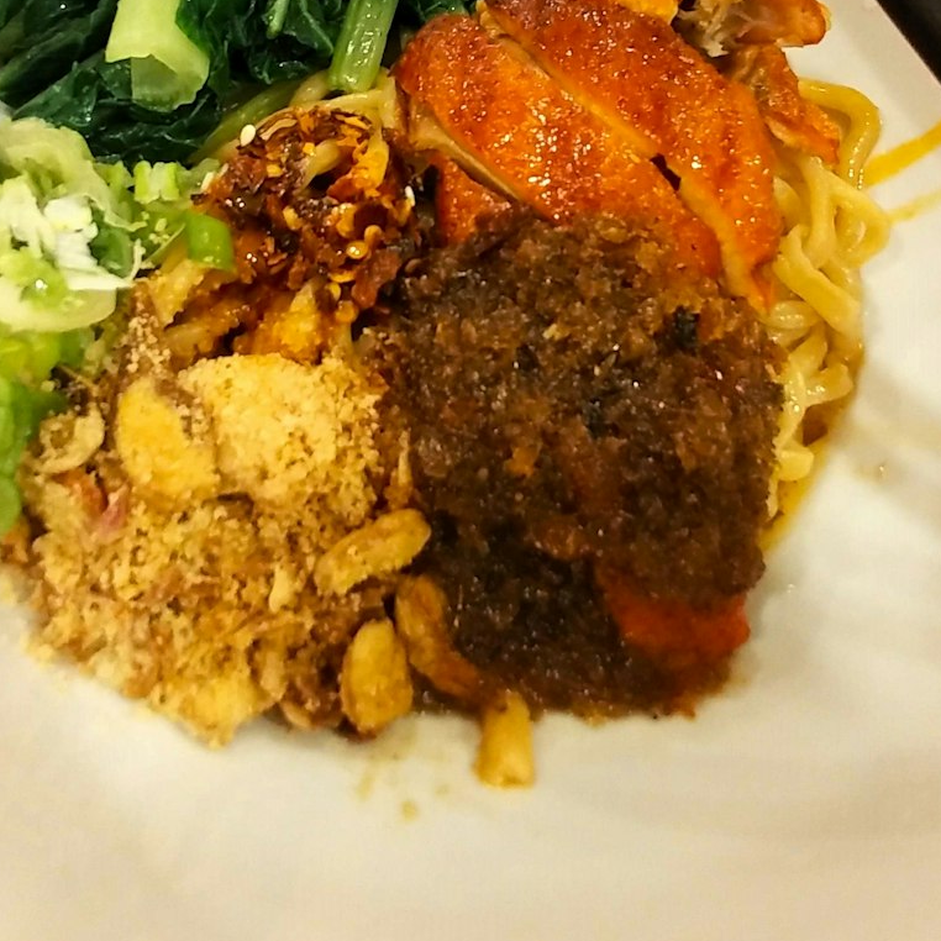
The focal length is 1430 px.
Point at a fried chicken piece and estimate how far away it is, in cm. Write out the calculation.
Position in the image: (539, 140)
Endpoints: (406, 48), (716, 263)
Size in the image = √((716 - 406)² + (263 - 48)²) = 377 px
Physical size ≈ 5.3 cm
Depth = focal length · physical size / size in the image = 1430 · 5.3 / 377 = 20.1 cm
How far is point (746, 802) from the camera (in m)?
0.175
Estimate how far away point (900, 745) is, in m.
0.176
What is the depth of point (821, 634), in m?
0.193
